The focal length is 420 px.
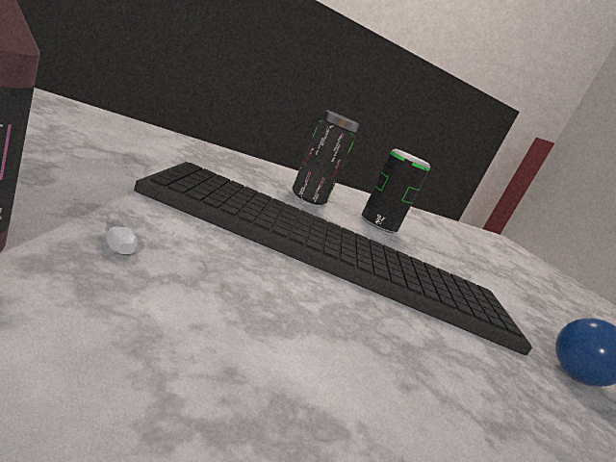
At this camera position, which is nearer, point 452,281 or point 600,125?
point 452,281

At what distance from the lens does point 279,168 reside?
781mm

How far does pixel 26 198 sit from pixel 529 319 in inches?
22.74

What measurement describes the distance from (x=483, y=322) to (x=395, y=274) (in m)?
0.101

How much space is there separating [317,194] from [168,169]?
0.771ft

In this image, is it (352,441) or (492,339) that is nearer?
(352,441)

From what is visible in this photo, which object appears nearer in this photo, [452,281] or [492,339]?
[492,339]

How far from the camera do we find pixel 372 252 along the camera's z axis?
48.6 cm

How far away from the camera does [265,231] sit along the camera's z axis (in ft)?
1.381

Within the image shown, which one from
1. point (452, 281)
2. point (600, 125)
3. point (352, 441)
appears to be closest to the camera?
point (352, 441)

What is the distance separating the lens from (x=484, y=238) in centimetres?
97.9

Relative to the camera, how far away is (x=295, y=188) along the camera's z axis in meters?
0.647

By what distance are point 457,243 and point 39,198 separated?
69.5 cm

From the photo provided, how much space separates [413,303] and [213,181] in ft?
0.872

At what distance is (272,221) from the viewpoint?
447 mm

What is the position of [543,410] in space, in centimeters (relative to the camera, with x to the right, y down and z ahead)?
(19.3, 14.7, 34.3)

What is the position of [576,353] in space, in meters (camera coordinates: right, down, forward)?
(0.261, 0.119, 0.406)

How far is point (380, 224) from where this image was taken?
65.9 centimetres

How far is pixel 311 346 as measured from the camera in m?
0.295

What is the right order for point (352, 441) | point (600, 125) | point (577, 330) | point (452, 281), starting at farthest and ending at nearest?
point (600, 125) → point (452, 281) → point (577, 330) → point (352, 441)

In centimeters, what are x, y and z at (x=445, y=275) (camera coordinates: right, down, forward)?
(17.0, 5.5, 51.8)

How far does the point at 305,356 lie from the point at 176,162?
0.377 metres

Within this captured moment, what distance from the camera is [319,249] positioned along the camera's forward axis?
1.401 ft
